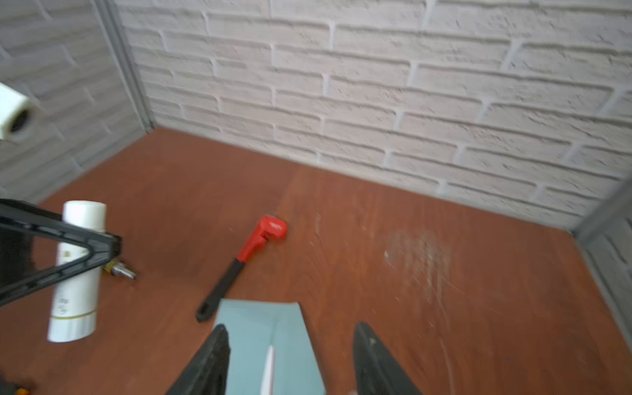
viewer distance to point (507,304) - 0.440 m
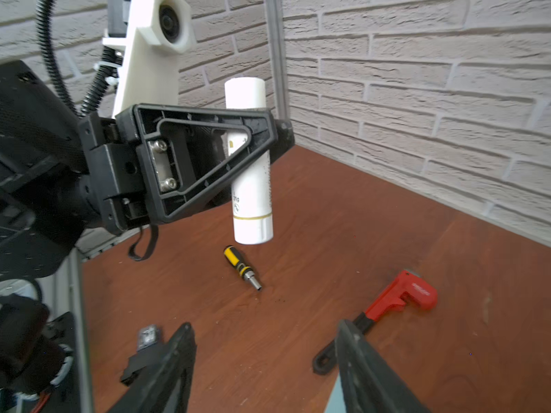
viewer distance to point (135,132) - 0.127 m
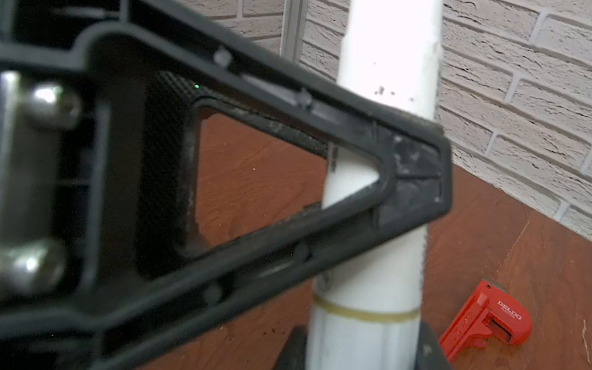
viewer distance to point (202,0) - 0.647 m
